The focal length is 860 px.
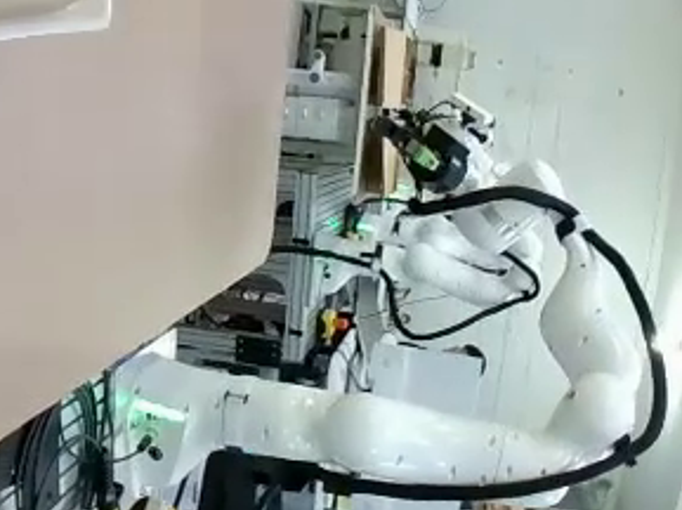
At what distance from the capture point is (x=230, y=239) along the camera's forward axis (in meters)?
1.101

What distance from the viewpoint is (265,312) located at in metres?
2.750

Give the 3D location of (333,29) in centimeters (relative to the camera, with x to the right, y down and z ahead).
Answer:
(-2.5, -107.8, 399.8)

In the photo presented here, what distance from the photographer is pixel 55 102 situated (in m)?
0.602

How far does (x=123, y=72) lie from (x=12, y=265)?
0.226 meters

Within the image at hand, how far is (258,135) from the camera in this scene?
45.96 inches

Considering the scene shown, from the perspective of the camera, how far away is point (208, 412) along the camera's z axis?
115.9 cm

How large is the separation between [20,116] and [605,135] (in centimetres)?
399.3

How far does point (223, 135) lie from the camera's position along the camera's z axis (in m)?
1.010

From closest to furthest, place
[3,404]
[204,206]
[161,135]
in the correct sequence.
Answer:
1. [3,404]
2. [161,135]
3. [204,206]

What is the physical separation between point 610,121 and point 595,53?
352 mm

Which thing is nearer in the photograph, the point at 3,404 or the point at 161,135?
the point at 3,404

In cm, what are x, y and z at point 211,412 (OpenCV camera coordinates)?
(-17.9, 21.7, 116.0)

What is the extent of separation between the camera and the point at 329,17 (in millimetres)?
3987

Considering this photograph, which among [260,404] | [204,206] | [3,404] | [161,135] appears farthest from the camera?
[260,404]

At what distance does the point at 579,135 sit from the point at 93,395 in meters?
3.615

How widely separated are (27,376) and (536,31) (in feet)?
12.902

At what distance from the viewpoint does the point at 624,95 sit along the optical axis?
13.545 feet

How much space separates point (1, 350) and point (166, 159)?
331mm

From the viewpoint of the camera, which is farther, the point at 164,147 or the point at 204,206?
the point at 204,206

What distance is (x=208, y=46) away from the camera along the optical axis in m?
0.923

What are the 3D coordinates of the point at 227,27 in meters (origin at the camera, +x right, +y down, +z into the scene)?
(-0.130, -0.268, 0.975)
